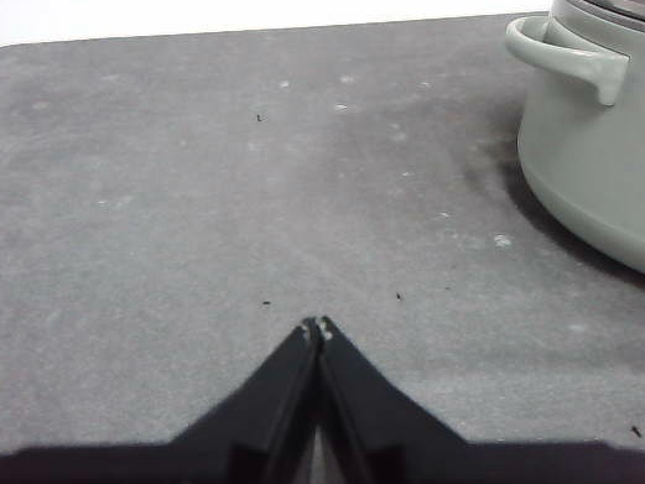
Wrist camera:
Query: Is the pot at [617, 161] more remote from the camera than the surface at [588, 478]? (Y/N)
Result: Y
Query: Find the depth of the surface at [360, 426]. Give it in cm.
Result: about 8 centimetres
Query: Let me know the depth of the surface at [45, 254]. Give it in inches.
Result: about 14 inches
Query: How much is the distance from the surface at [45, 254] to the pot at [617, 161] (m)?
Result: about 0.33 metres
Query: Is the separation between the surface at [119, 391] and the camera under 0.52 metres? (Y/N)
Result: Y
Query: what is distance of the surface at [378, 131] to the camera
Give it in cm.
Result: about 47 centimetres
